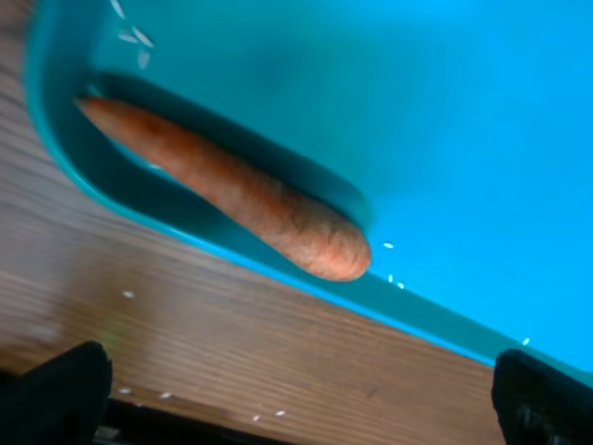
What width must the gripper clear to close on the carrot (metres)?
0.020
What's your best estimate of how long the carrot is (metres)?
0.121
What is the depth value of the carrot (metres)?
0.160
